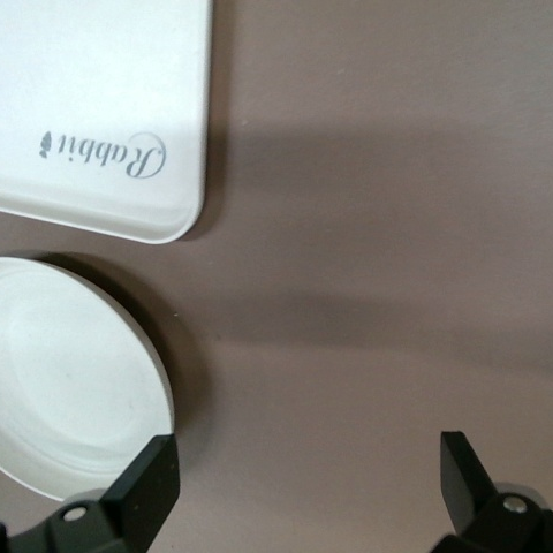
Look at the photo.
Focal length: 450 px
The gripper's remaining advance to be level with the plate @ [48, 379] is 0.171 metres.
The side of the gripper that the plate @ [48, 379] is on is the left.
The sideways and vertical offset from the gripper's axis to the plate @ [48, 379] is 0.208 metres left and 0.037 metres down.
